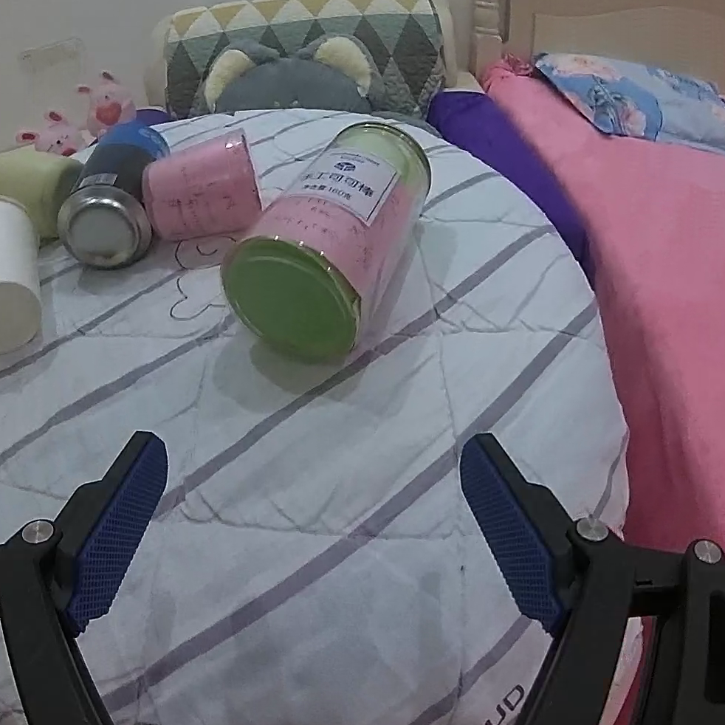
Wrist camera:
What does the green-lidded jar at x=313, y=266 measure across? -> ~5.8cm
